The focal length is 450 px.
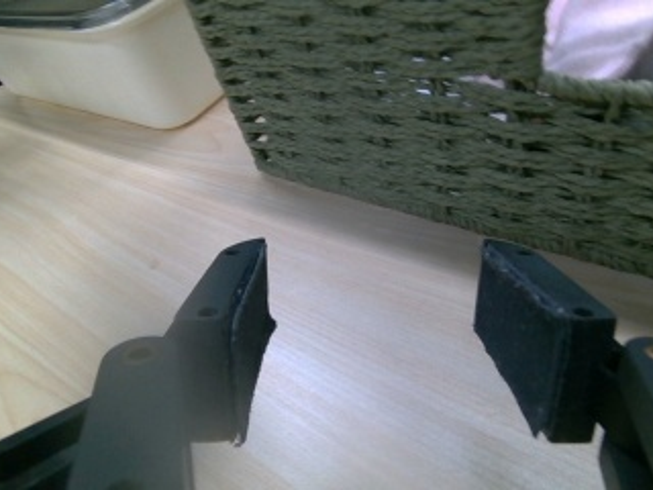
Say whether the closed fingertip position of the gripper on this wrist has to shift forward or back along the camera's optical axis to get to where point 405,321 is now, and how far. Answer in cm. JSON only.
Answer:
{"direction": "forward", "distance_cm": 5.7}

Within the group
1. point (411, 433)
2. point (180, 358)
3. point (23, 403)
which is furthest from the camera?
point (23, 403)

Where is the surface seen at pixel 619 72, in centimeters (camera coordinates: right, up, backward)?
(9.5, 5.6, -14.1)

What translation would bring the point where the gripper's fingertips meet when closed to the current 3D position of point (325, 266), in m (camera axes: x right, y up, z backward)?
(-0.011, -0.003, -0.086)

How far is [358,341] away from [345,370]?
1.2 cm

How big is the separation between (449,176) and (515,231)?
0.034 m

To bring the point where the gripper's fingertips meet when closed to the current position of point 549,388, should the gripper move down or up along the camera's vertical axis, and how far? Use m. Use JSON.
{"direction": "down", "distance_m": 0.018}

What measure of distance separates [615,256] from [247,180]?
0.183 meters

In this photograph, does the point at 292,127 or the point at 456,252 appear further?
the point at 292,127

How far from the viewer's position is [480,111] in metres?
0.147

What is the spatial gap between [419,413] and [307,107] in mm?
132

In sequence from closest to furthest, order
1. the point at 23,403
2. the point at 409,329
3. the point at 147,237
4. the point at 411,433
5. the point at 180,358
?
1. the point at 180,358
2. the point at 411,433
3. the point at 409,329
4. the point at 23,403
5. the point at 147,237

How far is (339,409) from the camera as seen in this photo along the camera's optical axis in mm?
153

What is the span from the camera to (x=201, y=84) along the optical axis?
30.9 cm

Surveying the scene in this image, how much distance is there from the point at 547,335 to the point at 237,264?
0.193 ft

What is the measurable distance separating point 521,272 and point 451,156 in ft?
0.300

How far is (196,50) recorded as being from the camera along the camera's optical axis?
296mm

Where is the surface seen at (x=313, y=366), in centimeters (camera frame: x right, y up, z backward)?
(-0.5, -4.6, -16.7)

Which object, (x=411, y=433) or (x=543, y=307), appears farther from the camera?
(x=411, y=433)

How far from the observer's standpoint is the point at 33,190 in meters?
0.312

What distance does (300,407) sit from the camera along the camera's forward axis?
0.158m

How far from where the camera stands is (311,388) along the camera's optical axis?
16.1 centimetres

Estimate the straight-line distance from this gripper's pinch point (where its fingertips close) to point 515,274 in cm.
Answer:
3.8

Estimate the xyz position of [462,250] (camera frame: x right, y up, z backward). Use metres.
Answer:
(0.057, -0.002, -0.184)

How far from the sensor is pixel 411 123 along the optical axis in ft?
0.548

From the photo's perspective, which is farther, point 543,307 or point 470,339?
point 470,339

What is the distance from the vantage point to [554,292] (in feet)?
0.247
